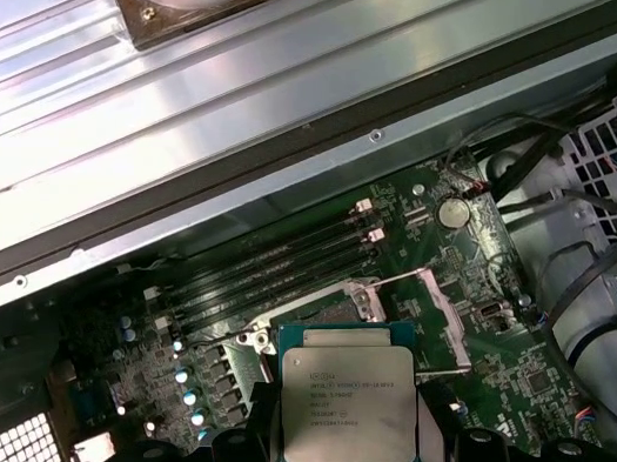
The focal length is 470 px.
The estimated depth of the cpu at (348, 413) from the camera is 5.8 inches.
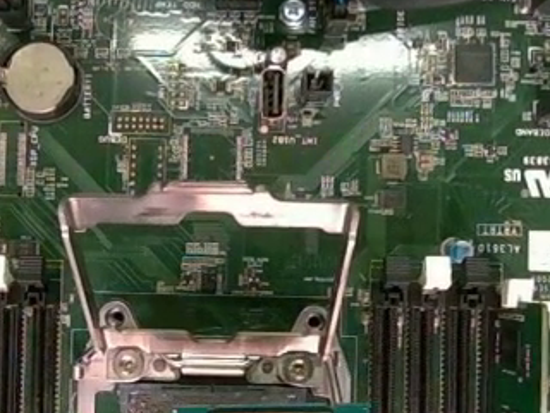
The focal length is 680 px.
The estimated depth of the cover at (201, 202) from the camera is 5.4 inches.
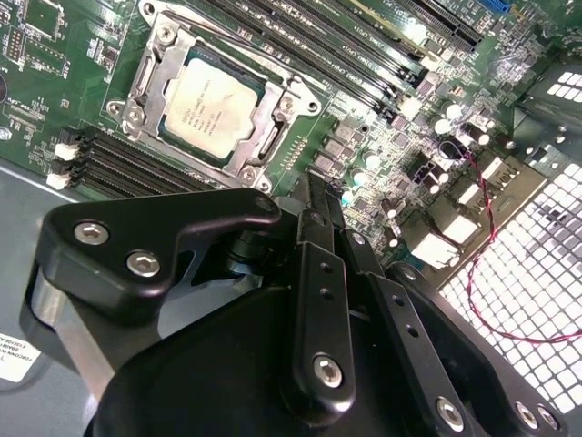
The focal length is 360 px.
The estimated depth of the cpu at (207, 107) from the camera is 7.5 inches.
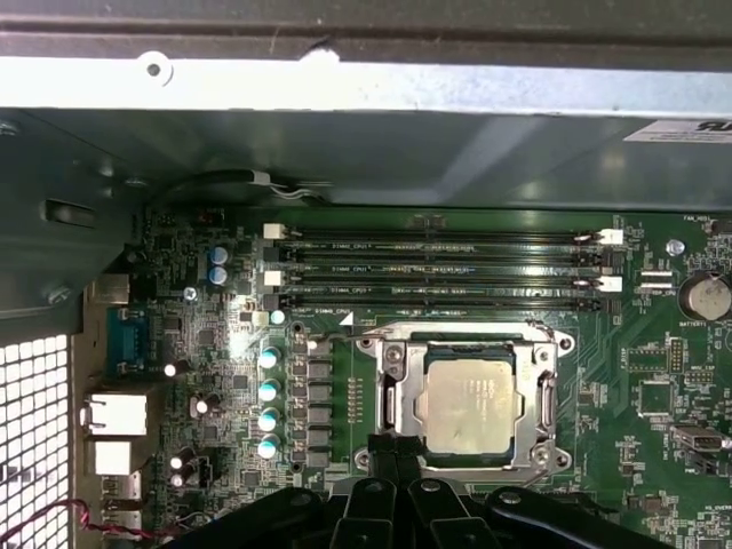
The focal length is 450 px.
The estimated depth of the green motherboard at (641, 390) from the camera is 8.5 inches.
